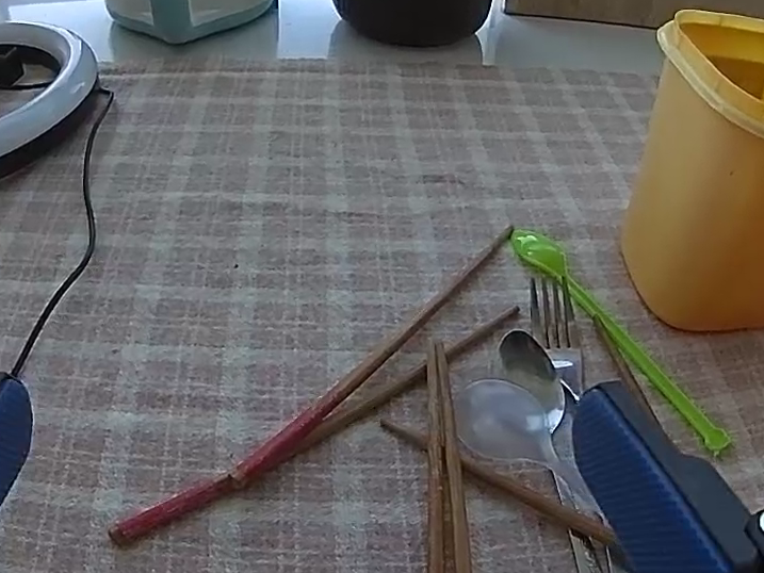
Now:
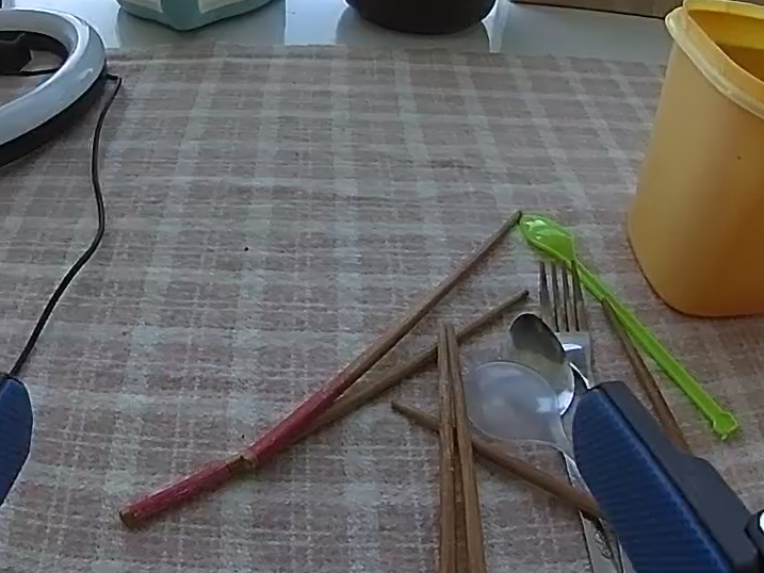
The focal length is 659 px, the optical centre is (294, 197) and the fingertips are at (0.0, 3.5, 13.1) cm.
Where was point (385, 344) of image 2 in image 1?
[375, 362]
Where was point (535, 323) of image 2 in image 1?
[526, 340]
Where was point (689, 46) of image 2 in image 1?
[681, 61]
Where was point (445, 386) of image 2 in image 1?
[435, 404]
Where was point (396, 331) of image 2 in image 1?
[386, 348]
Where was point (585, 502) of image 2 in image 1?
[575, 519]
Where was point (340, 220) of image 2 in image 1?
[331, 237]
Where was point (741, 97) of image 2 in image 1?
[732, 113]
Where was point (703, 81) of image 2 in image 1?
[695, 96]
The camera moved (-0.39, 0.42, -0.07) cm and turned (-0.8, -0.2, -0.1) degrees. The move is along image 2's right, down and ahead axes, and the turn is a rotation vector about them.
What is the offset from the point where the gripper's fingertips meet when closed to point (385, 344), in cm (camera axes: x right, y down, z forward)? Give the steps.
Match in image 1: (375, 362)
Lens distortion: small
Without the rotation = (375, 362) rotated by (0.8, 0.2, 0.1) degrees = (377, 352)
Parallax in x = 377 - 385 = -8 px, too small to triangulate
Estimated depth ~ 29.1 cm
Right of the camera ~ 4.2 cm
Down from the camera ~ 6.7 cm
Offset = (right, down, depth) - fingertips = (4.2, 6.7, 29.1) - (0.0, 3.5, 13.1) = (4.2, 3.2, 16.0) cm
Between the fingers? no
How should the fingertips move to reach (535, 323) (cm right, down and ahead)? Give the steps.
Match in image 1: (526, 340)
Lens distortion: too large to triangulate
Estimated depth ~ 29.3 cm
Right of the camera ~ 11.4 cm
Down from the camera ~ 6.0 cm
Offset = (right, down, depth) - fingertips = (11.4, 6.0, 29.3) - (0.0, 3.5, 13.1) = (11.4, 2.5, 16.2) cm
Between the fingers? no
